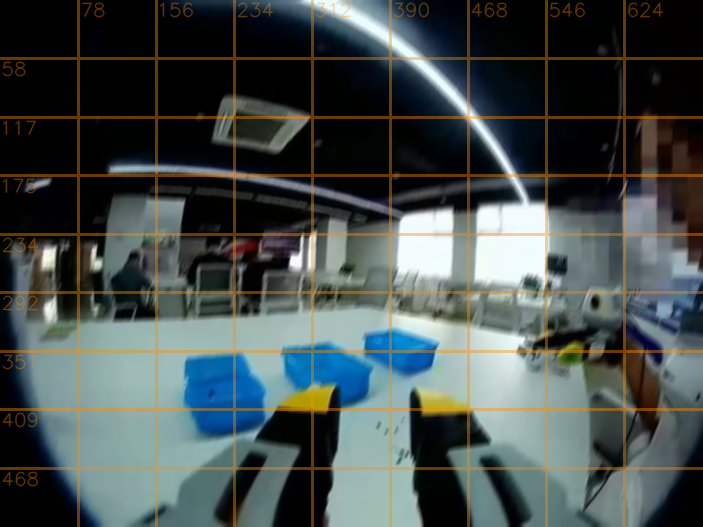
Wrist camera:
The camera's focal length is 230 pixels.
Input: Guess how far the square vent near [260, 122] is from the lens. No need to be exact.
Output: 6 feet
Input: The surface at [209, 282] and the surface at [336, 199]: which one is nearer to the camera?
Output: The surface at [209, 282]
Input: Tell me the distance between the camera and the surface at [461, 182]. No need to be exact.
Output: 13 feet
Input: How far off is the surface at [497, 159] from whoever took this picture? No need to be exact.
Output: 8 feet
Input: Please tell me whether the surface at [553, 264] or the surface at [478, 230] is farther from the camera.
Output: The surface at [478, 230]
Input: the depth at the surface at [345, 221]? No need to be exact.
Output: 18 feet
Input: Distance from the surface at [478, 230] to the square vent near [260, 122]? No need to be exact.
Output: 14 feet
